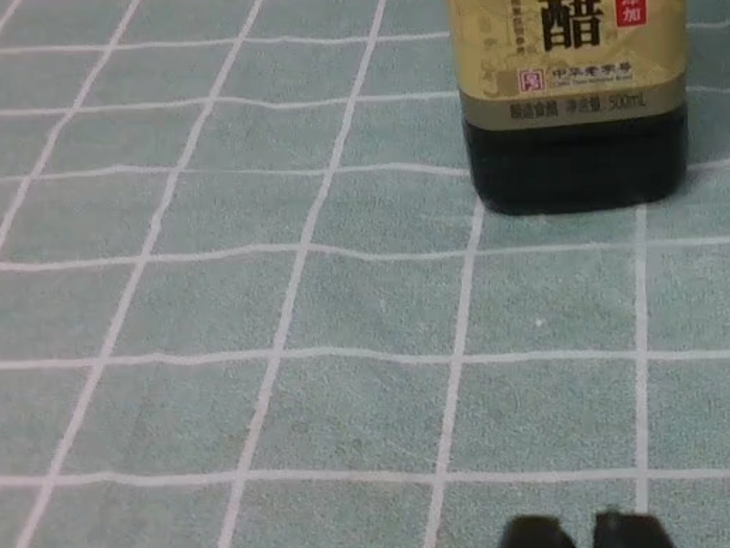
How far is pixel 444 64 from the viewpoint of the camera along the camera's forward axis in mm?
439

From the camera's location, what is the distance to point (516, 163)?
35.4 cm

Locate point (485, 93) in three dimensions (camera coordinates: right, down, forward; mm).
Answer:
(32, -48, 340)

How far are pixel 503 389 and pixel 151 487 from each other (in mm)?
87

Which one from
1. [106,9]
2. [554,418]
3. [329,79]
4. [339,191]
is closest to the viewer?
[554,418]

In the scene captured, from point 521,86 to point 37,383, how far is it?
14.8cm

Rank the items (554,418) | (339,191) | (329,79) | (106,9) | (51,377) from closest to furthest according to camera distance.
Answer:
(554,418), (51,377), (339,191), (329,79), (106,9)

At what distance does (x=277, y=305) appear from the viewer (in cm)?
35.5

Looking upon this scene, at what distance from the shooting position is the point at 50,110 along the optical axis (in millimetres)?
450

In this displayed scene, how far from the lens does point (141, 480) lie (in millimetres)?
314

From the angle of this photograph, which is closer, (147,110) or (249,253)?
(249,253)

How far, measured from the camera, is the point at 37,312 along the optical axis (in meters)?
0.369

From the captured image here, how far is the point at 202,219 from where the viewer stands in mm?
391

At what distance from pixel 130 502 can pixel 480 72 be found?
0.455 ft

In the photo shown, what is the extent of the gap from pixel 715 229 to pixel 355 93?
138 mm

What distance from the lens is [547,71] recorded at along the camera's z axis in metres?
0.333

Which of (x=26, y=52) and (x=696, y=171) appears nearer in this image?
(x=696, y=171)

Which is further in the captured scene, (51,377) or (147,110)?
(147,110)

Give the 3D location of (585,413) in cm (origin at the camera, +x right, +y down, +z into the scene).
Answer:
(5.4, 3.4, 30.8)

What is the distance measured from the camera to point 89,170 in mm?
419

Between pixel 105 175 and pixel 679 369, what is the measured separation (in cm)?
19.6

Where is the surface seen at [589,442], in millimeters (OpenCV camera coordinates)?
(53, 41, 301)

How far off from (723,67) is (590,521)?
0.193 metres
